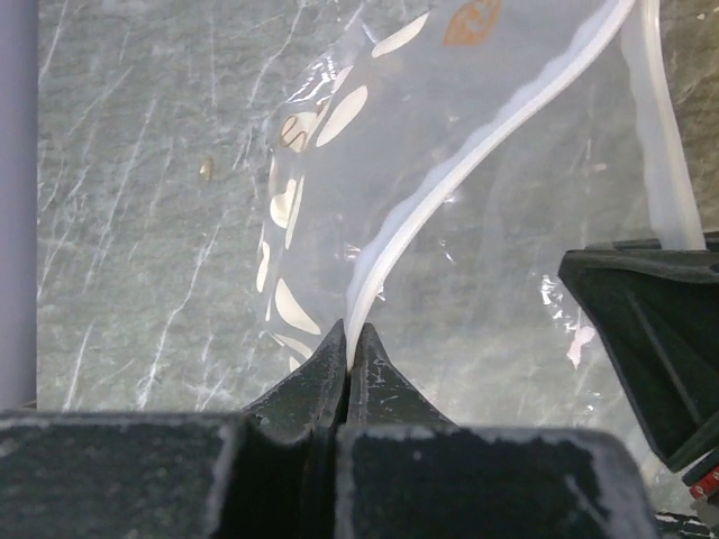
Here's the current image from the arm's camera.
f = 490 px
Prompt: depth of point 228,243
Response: 0.432 m

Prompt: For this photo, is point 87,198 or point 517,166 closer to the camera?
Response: point 517,166

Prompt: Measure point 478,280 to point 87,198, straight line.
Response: 0.371 m

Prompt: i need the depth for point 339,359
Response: 0.108 m

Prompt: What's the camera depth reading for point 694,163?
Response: 0.335 m

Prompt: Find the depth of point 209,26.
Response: 0.429 m

